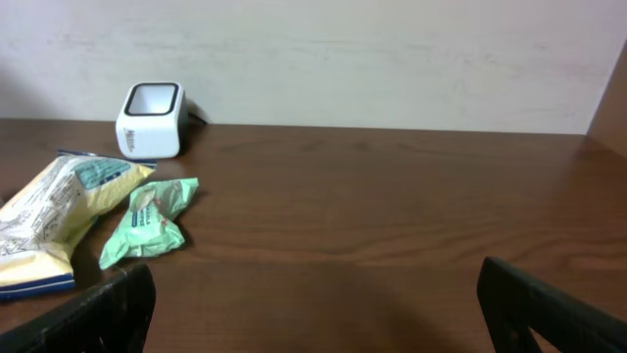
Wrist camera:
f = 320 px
(1) Can you measure pixel 428,280 to pixel 76,258, in cm? Number only.
Solution: 34
(2) Give me the direct distance from pixel 466,127 to pixel 291,213. Use cm. Number only.
Solution: 42
(3) Do you think pixel 179,267 or pixel 275,176 is closer to the camera?
Solution: pixel 179,267
(4) Estimate the distance that separates pixel 179,267 and pixel 275,176. Use cm. Number only.
Solution: 19
(5) Estimate the camera's range to pixel 76,258. Use cm. Number only.
Solution: 31
(6) Pick the nearer of pixel 549,302 and pixel 428,280.
Solution: pixel 549,302
